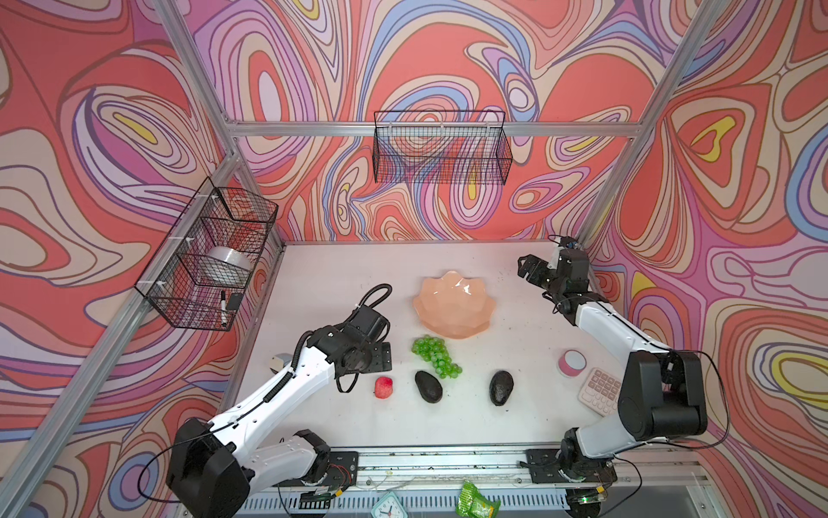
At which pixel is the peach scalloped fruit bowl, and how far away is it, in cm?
(456, 307), 103.3 cm
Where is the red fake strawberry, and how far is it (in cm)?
(382, 389), 82.5 cm
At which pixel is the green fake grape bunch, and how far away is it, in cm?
(434, 350), 90.0 cm
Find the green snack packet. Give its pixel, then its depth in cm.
(471, 503), 70.1 cm
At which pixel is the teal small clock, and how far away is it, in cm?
(390, 505), 68.5 cm
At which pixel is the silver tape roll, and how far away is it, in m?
(229, 264), 0.710 m
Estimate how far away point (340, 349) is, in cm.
54.1
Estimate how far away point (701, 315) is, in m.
0.747
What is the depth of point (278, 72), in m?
0.823
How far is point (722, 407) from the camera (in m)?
0.697
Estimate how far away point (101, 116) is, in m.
0.562
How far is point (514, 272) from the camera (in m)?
1.153
